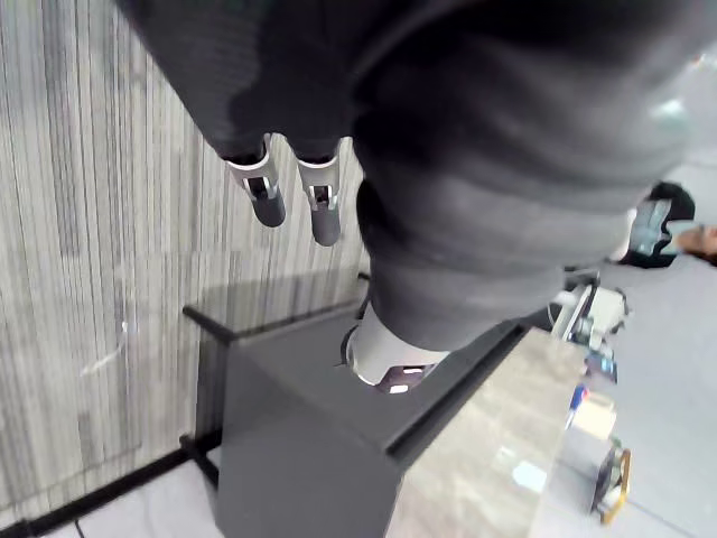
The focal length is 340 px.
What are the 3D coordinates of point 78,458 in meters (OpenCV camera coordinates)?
(-0.646, 0.404, 0.751)

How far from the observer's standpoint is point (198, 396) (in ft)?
3.15

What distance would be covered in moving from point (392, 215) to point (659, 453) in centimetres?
170.8

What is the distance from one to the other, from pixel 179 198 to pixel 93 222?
0.15m

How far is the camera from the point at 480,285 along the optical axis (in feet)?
0.24

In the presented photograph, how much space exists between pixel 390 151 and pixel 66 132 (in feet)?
2.25

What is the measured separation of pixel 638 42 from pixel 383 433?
50.7 centimetres

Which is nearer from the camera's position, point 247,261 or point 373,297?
point 373,297

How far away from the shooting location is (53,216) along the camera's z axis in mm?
548

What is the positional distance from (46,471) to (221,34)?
3.346ft

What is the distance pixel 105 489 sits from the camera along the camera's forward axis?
756mm

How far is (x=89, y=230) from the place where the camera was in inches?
23.42

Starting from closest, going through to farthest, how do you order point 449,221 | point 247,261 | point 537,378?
point 449,221 → point 537,378 → point 247,261

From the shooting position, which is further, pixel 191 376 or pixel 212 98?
pixel 191 376

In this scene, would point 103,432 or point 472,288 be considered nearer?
point 472,288

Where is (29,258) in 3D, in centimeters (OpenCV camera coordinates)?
(-54.8, -3.4, 54.5)

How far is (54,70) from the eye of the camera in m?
0.48

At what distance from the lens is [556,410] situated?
0.56 metres

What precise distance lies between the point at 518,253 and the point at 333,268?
1179 millimetres

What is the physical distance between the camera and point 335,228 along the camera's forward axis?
0.650 feet

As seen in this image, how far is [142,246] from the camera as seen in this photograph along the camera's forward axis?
67.8cm

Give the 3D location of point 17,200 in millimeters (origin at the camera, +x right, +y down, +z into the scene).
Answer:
(-529, -120, 505)

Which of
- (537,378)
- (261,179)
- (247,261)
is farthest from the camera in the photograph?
(247,261)
